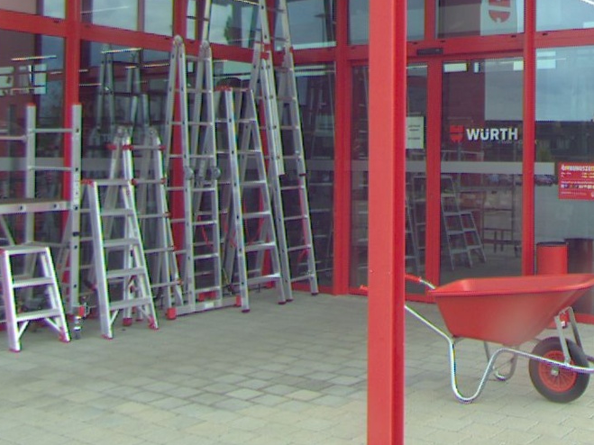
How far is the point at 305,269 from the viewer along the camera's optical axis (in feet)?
29.5

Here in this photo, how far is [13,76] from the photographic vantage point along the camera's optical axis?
12337 mm

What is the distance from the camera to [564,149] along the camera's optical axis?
7.22 metres

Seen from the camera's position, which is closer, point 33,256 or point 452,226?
point 33,256

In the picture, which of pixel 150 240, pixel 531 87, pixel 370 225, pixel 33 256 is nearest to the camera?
pixel 370 225

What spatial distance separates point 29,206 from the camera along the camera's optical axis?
698 centimetres

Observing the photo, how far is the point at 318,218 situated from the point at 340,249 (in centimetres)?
183

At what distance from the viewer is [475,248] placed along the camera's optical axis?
11708 mm

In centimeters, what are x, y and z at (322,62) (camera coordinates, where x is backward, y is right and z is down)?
(-925, 28, -161)

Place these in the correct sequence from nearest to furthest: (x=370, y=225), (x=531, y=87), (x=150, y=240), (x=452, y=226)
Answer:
1. (x=370, y=225)
2. (x=531, y=87)
3. (x=150, y=240)
4. (x=452, y=226)

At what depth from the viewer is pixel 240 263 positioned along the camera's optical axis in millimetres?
8122

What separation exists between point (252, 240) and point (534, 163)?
122 inches

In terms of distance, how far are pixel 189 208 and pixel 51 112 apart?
159 centimetres

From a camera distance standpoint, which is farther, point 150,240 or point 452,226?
point 452,226

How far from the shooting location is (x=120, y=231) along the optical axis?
739cm

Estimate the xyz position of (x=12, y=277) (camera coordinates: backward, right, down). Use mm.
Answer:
(-6826, -2019, 363)

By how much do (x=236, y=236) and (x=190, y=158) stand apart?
0.87m

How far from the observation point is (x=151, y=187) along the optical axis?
7891 millimetres

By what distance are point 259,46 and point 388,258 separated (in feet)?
16.0

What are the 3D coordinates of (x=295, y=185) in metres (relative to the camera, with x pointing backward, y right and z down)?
(-8.94, 0.00, -0.36)

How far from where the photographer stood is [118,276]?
756cm

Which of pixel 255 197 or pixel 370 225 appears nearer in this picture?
pixel 370 225

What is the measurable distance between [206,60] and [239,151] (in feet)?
3.46
